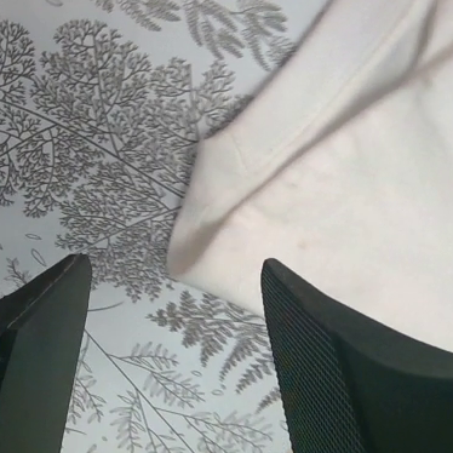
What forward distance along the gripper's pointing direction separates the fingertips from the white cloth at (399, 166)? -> 2.4 inches.
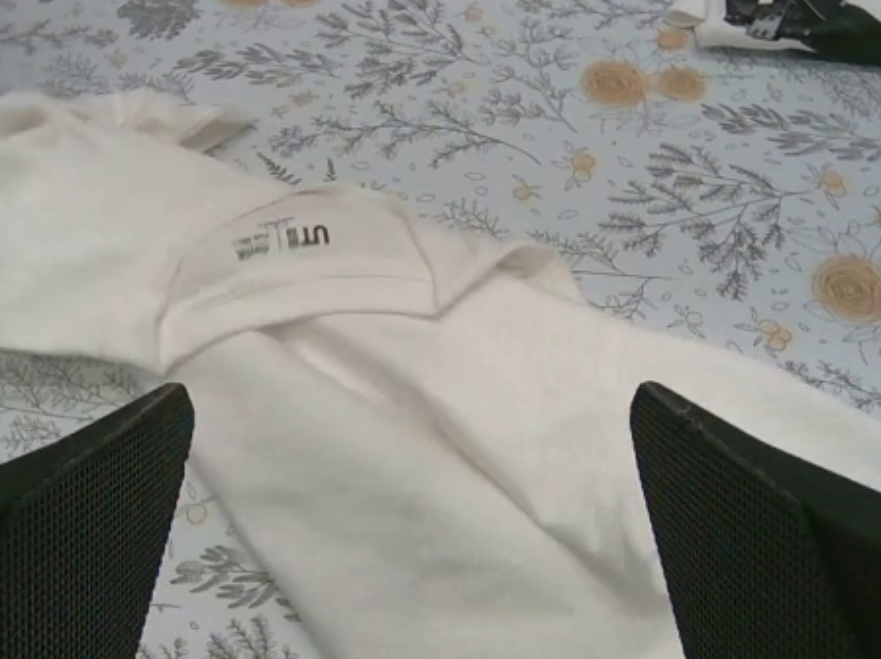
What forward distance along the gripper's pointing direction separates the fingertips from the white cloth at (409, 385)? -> 5.1 inches.
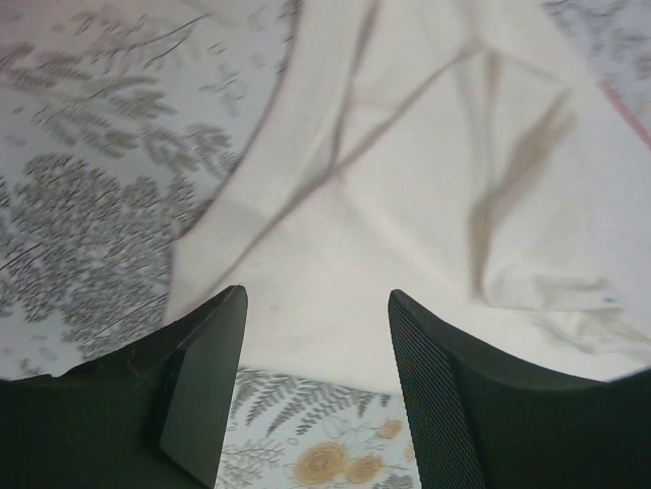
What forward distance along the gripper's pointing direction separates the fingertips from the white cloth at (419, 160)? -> 3.9 inches.
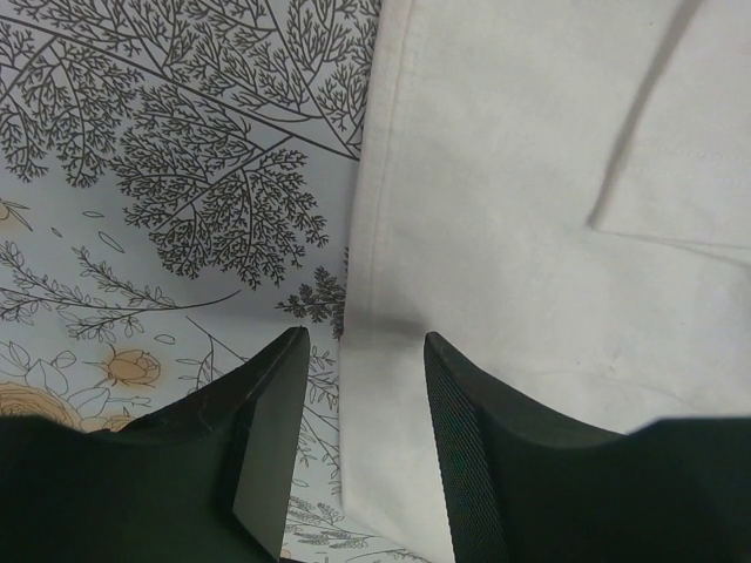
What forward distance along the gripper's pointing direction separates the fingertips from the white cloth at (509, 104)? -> 1.3 inches.
